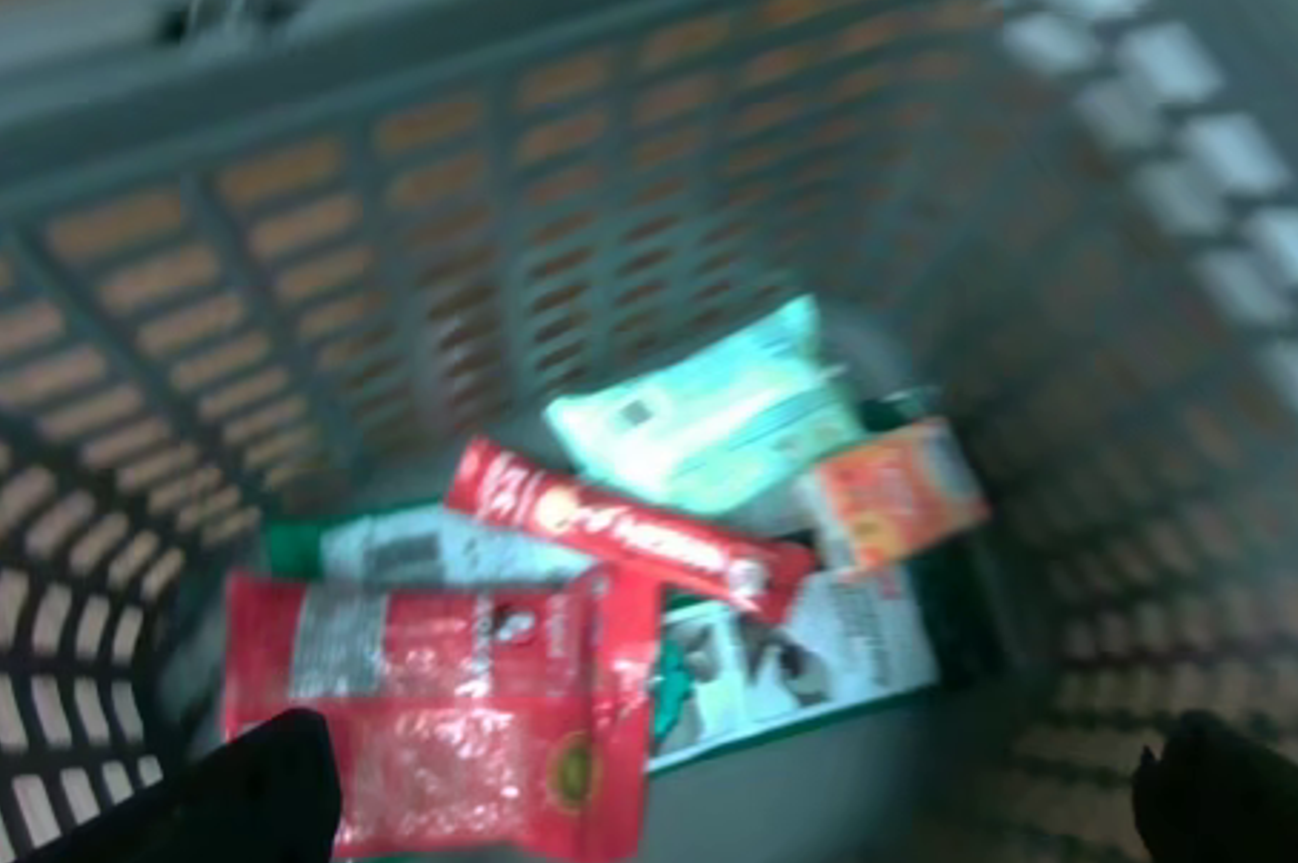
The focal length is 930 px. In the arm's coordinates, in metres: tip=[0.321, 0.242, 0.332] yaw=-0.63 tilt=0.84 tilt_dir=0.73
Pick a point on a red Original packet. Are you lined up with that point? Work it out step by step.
Red Original packet: at (473, 687)
Where the gripper would land if lowered vertically: (566, 779)
Gap right in the image ≈ -0.037 m
Gap up in the image ≈ 0.032 m
Image right, in the arm's axes = (cos(yaw), sin(yaw)) = (cos(-0.63), sin(-0.63)) = (0.808, -0.589)
Image up, in the arm's axes = (-sin(yaw), cos(yaw)) = (0.589, 0.808)
Move = gap right * image right + gap up * image up = -0.037 * (0.808, -0.589) + 0.032 * (0.589, 0.808) = (-0.011, 0.048) m
New position = tip + move = (0.321, 0.242) + (-0.011, 0.048) = (0.310, 0.290) m
Length of the move = sqrt((-0.011)^2 + 0.048^2) = 0.049 m
Lined up (within 0.02 m)? 0.049 >= 0.02, so no
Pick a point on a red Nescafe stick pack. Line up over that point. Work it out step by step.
Red Nescafe stick pack: at (739, 567)
Where the gripper would land if lowered vertically: (566, 779)
Gap right in the image ≈ 0.061 m
Gap up in the image ≈ 0.081 m
Image right, in the arm's axes = (cos(yaw), sin(yaw)) = (cos(-0.63), sin(-0.63)) = (0.808, -0.589)
Image up, in the arm's axes = (-sin(yaw), cos(yaw)) = (0.589, 0.808)
Move = gap right * image right + gap up * image up = 0.061 * (0.808, -0.589) + 0.081 * (0.589, 0.808) = (0.097, 0.030) m
New position = tip + move = (0.321, 0.242) + (0.097, 0.030) = (0.418, 0.272) m
Length of the move = sqrt(0.097^2 + 0.030^2) = 0.102 m
Already lined up (within 0.02 m)? 0.102 >= 0.02, so no
